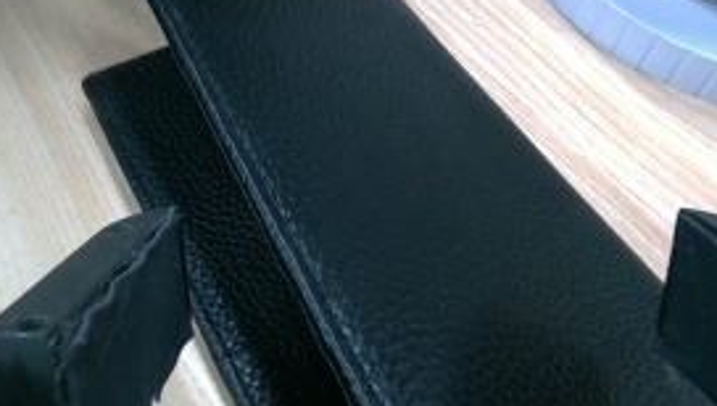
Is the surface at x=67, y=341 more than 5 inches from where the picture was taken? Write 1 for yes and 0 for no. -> 0
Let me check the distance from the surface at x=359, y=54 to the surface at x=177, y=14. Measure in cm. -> about 4.7 centimeters
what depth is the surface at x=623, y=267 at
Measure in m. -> about 0.122 meters
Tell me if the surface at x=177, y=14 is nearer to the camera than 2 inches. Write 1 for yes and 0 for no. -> 0
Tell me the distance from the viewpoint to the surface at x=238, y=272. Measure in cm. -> about 12.8 centimeters
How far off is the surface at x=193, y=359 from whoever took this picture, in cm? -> about 13.3 centimeters
